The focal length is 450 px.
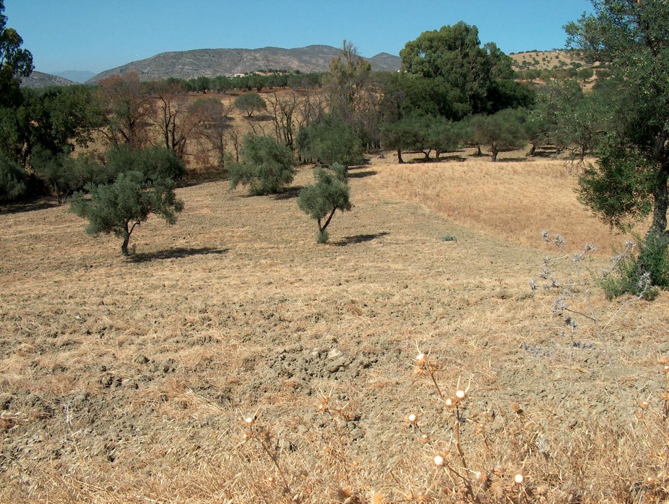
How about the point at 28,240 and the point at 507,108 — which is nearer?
the point at 28,240

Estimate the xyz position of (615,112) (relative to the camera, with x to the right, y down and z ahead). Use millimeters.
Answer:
(5207, -2582, 8398)

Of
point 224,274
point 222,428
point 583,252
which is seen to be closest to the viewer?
point 583,252

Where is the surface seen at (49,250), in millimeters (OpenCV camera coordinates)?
(-10826, -64, 17203)

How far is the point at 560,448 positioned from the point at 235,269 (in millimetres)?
11389

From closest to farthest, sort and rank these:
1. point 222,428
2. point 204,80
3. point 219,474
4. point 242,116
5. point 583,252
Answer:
point 219,474, point 583,252, point 222,428, point 242,116, point 204,80

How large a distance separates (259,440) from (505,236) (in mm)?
17148

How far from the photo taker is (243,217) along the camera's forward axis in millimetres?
22969

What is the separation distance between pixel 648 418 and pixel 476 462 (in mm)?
1478

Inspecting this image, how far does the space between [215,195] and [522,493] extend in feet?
95.5

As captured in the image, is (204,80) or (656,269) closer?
(656,269)

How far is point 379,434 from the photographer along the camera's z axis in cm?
373

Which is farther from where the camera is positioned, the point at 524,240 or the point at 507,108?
the point at 507,108

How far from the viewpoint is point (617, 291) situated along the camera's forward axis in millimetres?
6688

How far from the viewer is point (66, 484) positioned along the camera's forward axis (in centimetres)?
279

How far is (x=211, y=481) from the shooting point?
2.51 metres

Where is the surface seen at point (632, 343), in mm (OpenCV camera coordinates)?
(3287, 1006, 4996)

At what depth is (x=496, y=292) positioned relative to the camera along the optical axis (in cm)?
797

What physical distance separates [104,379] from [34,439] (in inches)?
40.7

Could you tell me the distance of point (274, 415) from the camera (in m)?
4.14

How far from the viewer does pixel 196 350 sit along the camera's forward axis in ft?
19.0

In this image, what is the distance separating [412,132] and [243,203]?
18.0 metres

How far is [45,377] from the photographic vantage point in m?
5.12
